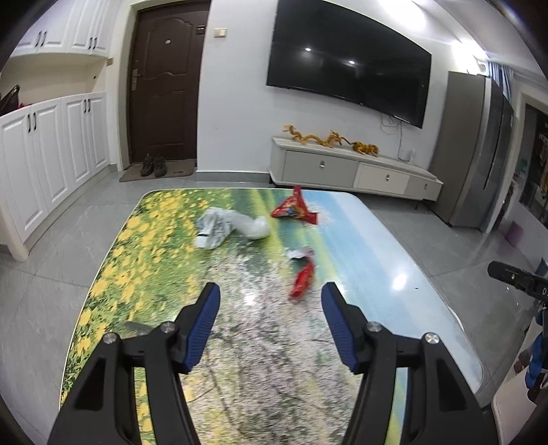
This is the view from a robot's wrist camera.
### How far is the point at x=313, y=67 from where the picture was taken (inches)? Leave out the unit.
46.6

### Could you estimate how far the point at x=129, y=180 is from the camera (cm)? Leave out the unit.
161.6

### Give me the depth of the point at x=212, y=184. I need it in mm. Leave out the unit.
1651

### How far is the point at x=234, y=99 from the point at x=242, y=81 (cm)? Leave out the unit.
15.3

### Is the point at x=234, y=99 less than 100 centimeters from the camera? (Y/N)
N.

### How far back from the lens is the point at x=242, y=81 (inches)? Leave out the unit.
49.9

